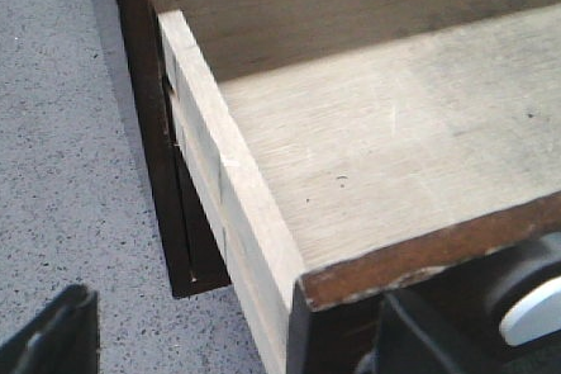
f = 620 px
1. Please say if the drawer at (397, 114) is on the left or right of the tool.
right
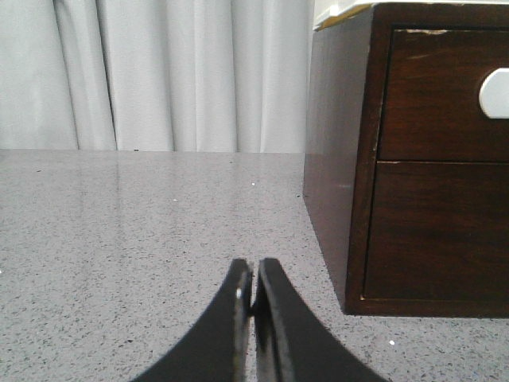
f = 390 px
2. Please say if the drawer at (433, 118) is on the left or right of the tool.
right
